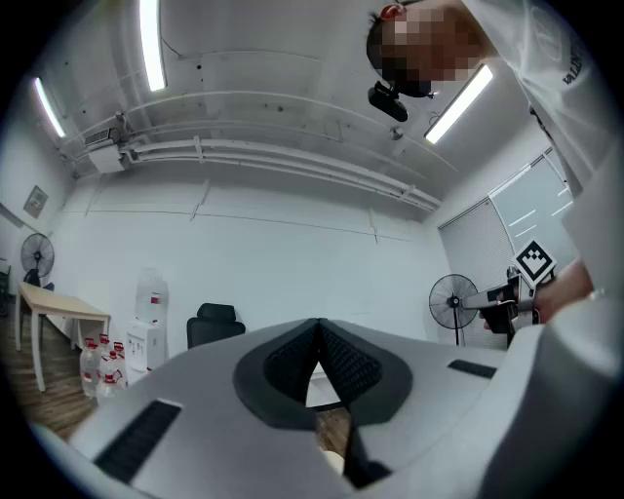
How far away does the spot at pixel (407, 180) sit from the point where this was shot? Depth: 2.40 meters.
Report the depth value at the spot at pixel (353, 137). About 1.96 meters.
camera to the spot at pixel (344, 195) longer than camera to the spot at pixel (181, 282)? yes
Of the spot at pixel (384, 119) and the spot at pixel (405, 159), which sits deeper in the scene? The spot at pixel (405, 159) is further away.
